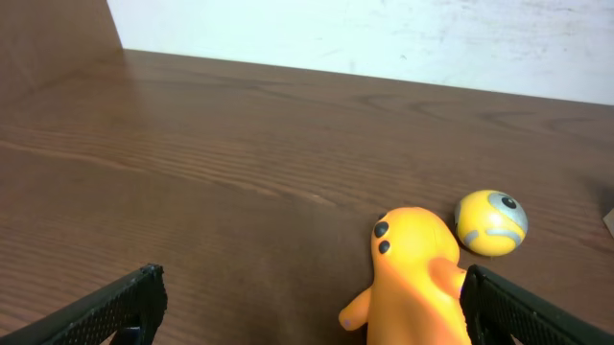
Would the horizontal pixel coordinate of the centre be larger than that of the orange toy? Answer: no
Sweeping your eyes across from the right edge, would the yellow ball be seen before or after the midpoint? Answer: before
